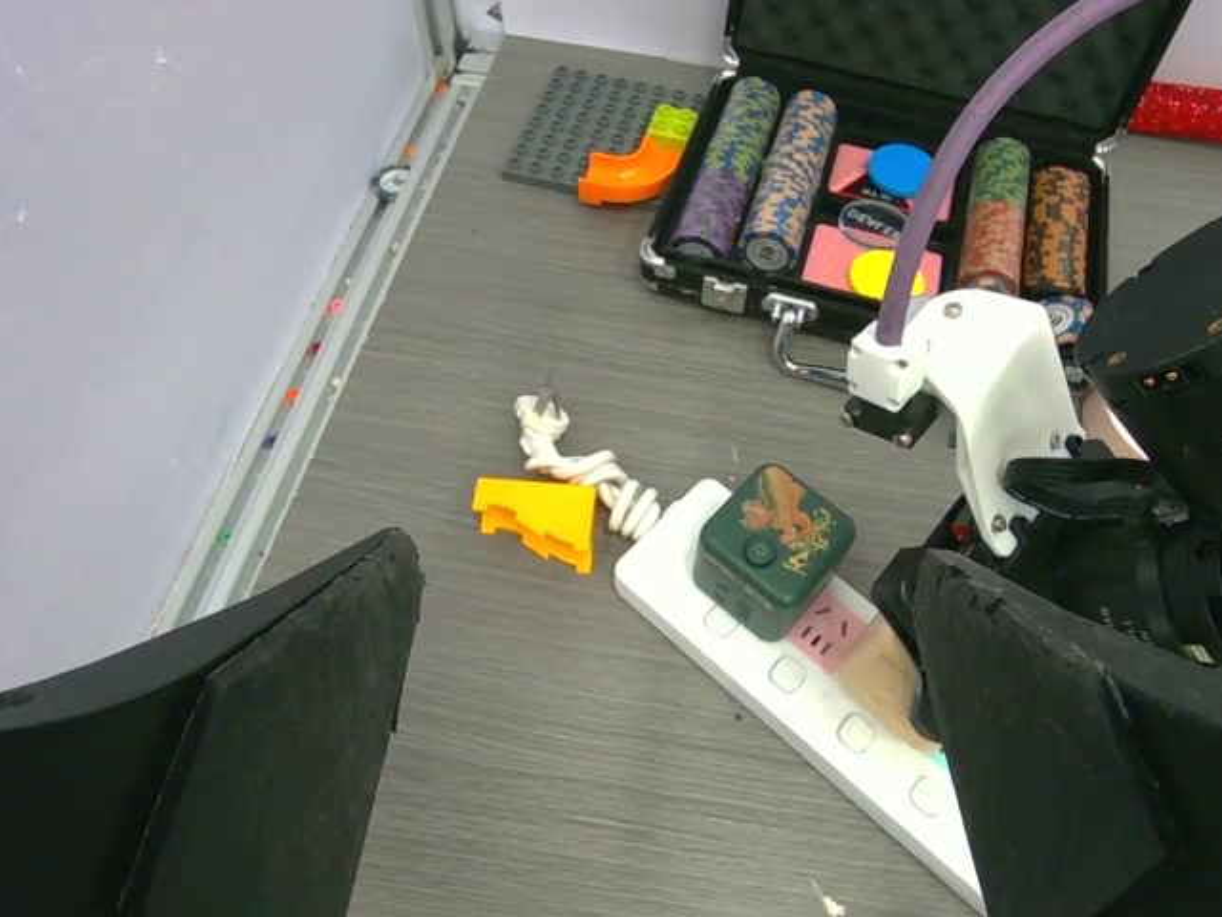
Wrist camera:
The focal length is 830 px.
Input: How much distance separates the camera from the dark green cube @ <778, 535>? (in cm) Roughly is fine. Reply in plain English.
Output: Seen from the camera, the dark green cube @ <778, 535> lies at a depth of 38 cm.
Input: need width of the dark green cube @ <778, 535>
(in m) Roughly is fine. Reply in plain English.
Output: The estimated width of the dark green cube @ <778, 535> is 0.06 m.
